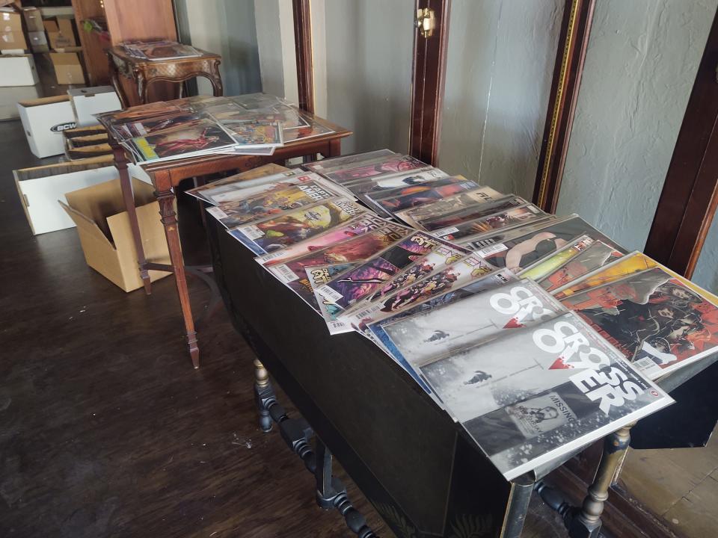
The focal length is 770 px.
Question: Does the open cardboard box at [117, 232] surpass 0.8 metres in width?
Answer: No

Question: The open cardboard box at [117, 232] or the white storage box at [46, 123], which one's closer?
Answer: The open cardboard box

